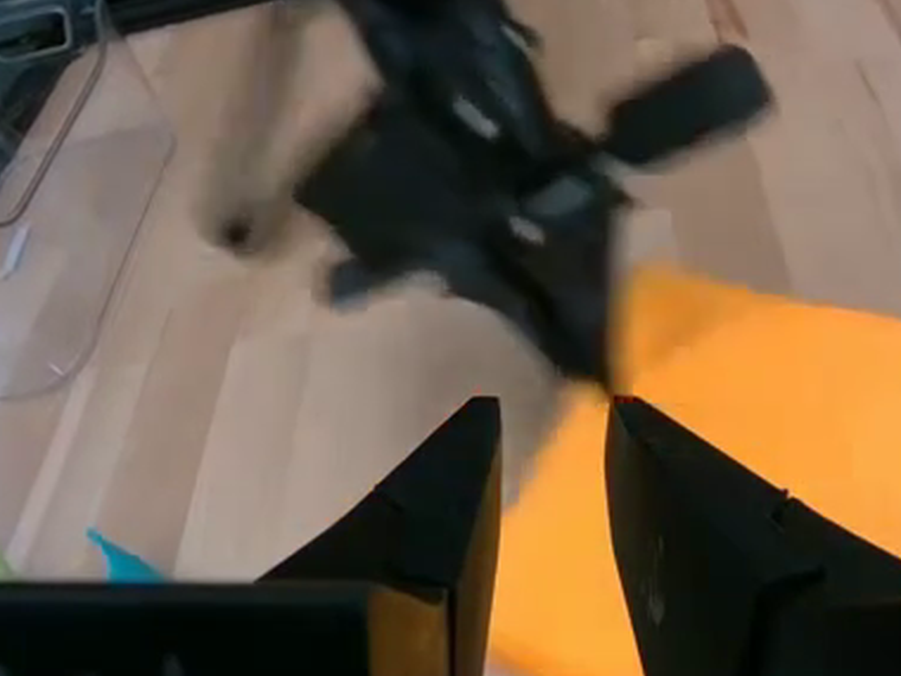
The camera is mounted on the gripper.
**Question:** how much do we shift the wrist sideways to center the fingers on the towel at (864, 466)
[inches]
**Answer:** right 5.1

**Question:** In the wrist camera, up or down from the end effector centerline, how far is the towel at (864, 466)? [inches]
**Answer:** down 3.8

